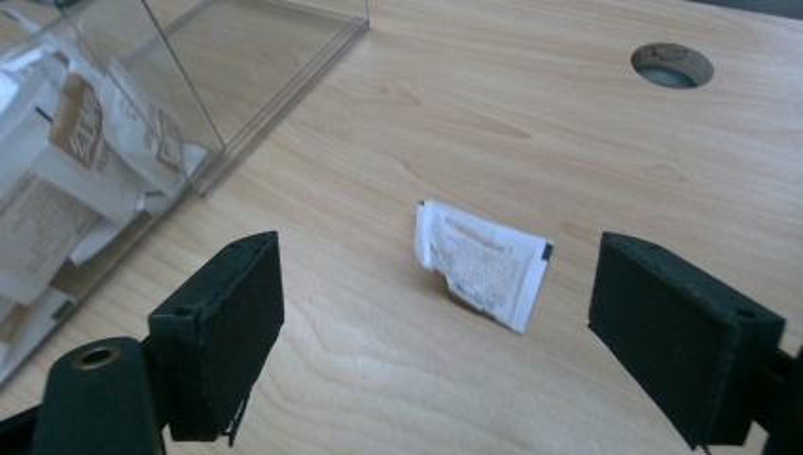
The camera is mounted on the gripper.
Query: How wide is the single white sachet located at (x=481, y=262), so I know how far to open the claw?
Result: 5.9 cm
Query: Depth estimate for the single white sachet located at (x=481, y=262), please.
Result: 19.0 cm
